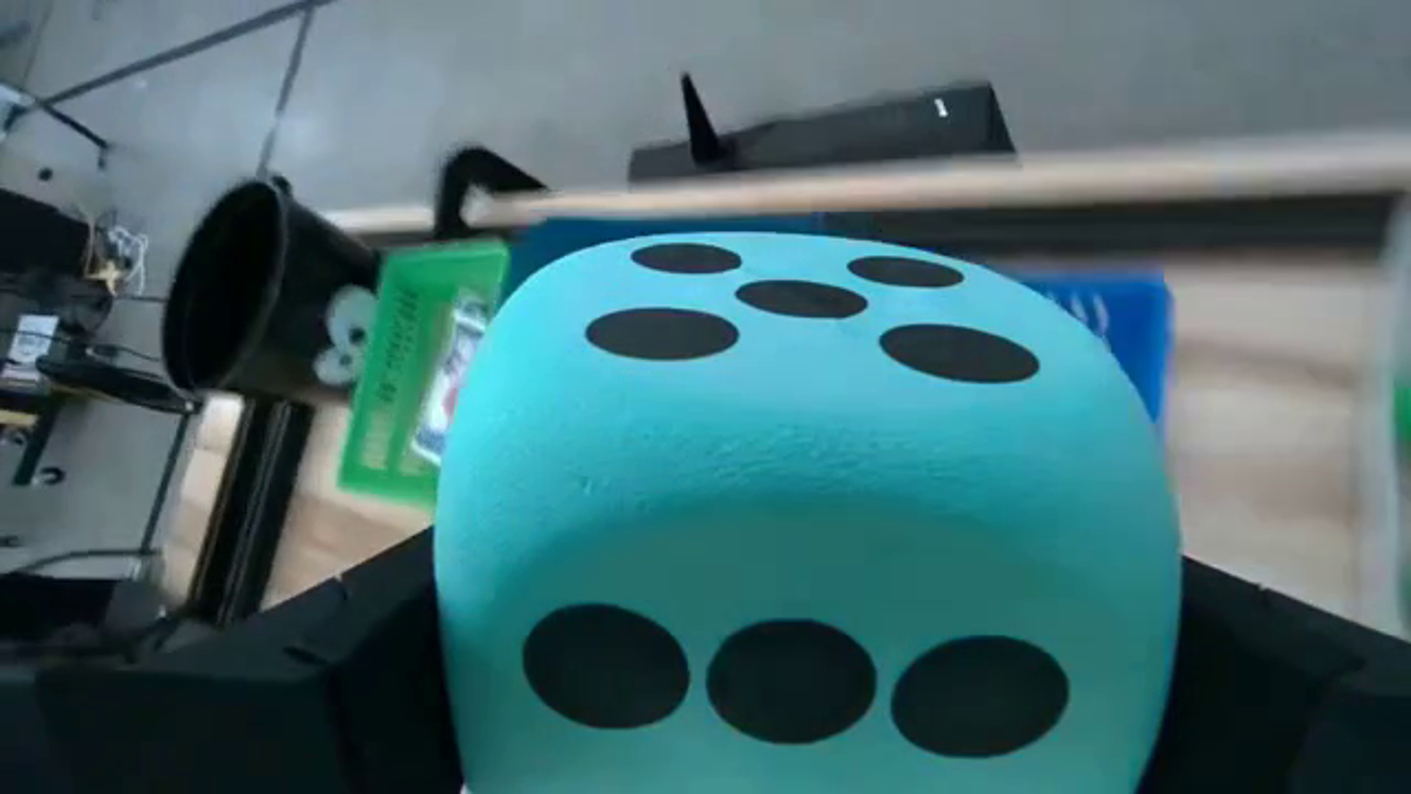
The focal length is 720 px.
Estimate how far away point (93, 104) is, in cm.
342.2
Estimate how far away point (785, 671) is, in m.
0.063
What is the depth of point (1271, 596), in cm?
7.2
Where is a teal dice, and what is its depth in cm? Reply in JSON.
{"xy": [810, 543], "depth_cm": 6.1}
